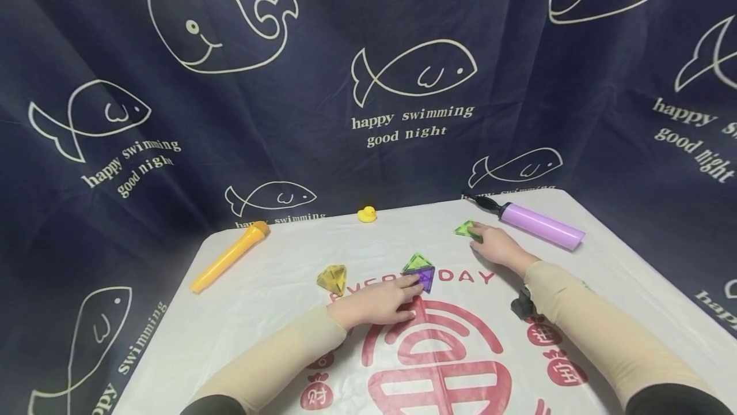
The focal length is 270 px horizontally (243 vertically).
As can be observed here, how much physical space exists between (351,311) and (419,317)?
150 mm

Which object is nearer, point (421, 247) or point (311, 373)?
point (311, 373)

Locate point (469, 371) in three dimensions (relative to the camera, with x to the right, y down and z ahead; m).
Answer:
(0.168, 0.287, 0.426)

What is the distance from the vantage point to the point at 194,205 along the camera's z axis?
70.0 centimetres

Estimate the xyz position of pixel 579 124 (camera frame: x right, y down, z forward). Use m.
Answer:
(0.477, -0.202, 0.593)

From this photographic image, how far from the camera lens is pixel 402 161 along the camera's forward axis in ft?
2.154

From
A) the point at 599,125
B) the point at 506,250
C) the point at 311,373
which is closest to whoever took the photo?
the point at 311,373

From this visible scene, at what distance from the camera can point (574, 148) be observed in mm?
637

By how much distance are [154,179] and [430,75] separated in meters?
0.658

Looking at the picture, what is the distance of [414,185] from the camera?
71.1 centimetres

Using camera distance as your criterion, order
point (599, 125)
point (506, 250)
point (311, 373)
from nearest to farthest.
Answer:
1. point (311, 373)
2. point (506, 250)
3. point (599, 125)

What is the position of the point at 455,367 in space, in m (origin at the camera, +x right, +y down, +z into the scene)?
(0.149, 0.285, 0.433)

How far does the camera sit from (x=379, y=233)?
27.21 inches

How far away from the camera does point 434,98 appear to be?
547mm

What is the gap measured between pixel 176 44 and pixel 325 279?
21.03 inches

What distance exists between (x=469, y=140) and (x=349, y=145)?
0.900 ft

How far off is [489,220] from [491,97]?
309mm

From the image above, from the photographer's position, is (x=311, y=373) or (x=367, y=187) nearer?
(x=311, y=373)

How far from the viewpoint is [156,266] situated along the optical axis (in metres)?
0.600

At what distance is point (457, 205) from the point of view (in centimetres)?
72.1

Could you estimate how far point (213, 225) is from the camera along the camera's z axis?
746 millimetres

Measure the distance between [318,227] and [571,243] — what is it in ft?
1.912

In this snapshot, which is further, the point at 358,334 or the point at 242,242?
the point at 242,242
